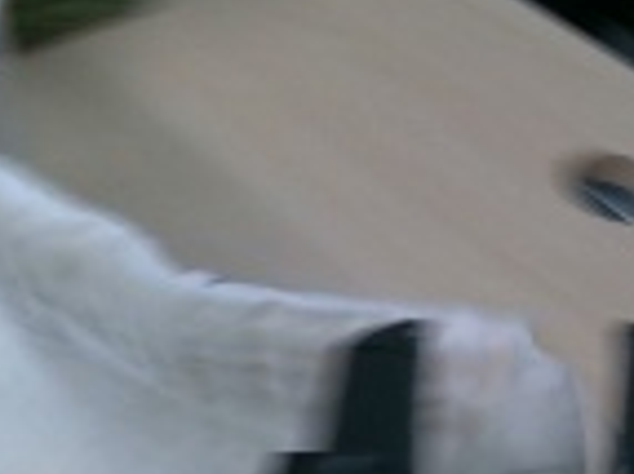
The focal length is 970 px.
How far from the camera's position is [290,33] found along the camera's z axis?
1.630ft

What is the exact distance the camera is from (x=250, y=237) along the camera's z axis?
1.287 ft

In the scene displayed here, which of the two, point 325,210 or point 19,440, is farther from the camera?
point 325,210

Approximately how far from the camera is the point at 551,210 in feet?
1.370

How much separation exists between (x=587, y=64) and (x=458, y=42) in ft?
0.224

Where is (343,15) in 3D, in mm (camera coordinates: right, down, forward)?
(16, -113, 512)

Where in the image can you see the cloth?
(494, 462)

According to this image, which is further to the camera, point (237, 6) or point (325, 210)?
point (237, 6)

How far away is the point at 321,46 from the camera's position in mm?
491

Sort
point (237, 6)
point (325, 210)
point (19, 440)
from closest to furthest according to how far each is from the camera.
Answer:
point (19, 440), point (325, 210), point (237, 6)

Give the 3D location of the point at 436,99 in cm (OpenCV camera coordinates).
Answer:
(5.9, -6.5, 46.7)

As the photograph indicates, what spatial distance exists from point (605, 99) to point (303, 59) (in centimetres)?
15.1

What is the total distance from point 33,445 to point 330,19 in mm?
284

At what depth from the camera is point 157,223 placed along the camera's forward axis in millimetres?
394

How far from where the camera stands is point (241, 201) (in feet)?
1.336

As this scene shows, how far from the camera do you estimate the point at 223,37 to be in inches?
19.22

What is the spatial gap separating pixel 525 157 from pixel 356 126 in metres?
0.079

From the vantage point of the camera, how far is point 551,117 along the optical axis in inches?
18.33
